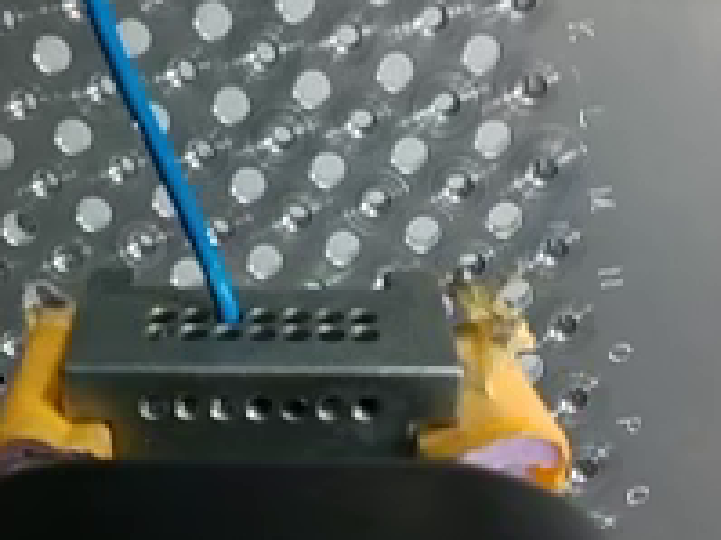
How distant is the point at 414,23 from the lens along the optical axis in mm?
258

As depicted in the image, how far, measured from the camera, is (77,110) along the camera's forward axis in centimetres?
26.3

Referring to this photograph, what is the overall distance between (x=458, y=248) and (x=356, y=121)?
1.60 inches

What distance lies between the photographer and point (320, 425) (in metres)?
0.12

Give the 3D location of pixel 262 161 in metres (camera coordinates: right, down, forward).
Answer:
(-0.024, -0.027, 0.267)

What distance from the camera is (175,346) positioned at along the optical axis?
0.12 meters

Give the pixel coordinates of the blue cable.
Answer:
[128,74]

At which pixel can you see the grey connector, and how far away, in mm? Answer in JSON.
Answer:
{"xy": [255, 371], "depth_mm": 117}

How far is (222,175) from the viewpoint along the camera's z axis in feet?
0.88

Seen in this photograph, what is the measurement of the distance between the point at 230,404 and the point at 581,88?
16.8 cm

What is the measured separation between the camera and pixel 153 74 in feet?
0.85

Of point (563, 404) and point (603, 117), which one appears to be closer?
point (603, 117)

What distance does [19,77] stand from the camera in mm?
260

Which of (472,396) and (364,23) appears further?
(364,23)

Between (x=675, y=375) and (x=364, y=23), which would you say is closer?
(x=364, y=23)

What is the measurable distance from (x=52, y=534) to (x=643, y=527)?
0.796 feet

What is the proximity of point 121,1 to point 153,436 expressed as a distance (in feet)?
0.53

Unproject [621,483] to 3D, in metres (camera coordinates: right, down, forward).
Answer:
(0.068, 0.056, 0.293)

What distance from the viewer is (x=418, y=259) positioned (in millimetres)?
275
